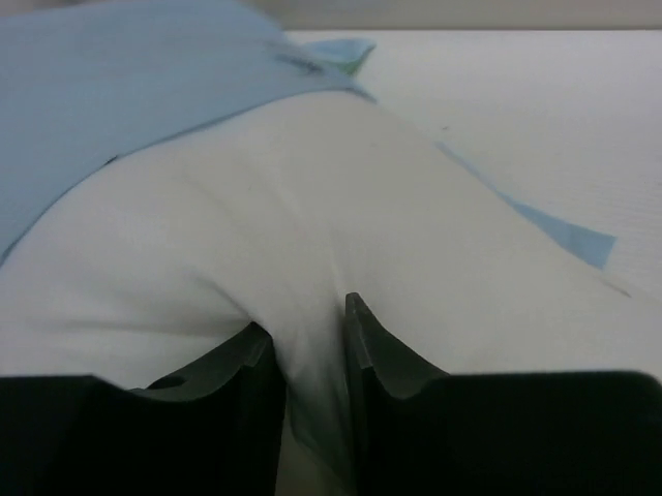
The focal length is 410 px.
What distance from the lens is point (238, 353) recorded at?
0.091m

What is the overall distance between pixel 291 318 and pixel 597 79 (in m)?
0.371

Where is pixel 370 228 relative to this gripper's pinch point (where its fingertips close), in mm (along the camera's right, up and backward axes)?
(26, 31, -74)

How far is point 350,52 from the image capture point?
17.63 inches

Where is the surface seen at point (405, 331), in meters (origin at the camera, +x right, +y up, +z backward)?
(0.037, -0.041, -0.207)

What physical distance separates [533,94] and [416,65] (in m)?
0.118

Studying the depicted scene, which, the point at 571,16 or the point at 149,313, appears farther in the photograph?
the point at 571,16

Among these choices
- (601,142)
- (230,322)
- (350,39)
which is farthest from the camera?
(350,39)

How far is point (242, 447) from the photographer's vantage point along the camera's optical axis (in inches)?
2.86

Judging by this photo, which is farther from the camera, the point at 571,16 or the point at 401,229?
the point at 571,16

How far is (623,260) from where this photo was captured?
0.948 ft

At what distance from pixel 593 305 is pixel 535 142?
16.2 centimetres

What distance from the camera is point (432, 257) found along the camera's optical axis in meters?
0.229

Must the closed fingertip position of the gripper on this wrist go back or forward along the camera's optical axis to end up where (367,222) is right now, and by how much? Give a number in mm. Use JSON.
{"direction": "forward", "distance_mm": 74}

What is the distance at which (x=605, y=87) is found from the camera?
350mm

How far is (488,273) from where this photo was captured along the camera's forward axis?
23.6 centimetres

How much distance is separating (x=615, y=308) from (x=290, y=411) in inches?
8.75

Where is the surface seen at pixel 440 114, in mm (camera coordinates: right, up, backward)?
(101, 129, -384)

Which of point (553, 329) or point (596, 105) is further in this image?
point (596, 105)

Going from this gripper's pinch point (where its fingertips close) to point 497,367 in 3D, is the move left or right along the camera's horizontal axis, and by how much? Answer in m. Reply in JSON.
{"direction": "right", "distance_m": 0.091}

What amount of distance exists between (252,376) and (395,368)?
0.029m

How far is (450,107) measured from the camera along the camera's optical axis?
38.4cm

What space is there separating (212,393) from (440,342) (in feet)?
0.544

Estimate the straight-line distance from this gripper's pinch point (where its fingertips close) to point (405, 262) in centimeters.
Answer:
8.6

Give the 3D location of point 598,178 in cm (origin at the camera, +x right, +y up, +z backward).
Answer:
(21.0, 5.8, -32.0)

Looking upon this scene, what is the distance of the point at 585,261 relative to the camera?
28.8 cm

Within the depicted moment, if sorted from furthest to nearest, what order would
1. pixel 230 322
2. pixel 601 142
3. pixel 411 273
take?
pixel 601 142 → pixel 411 273 → pixel 230 322
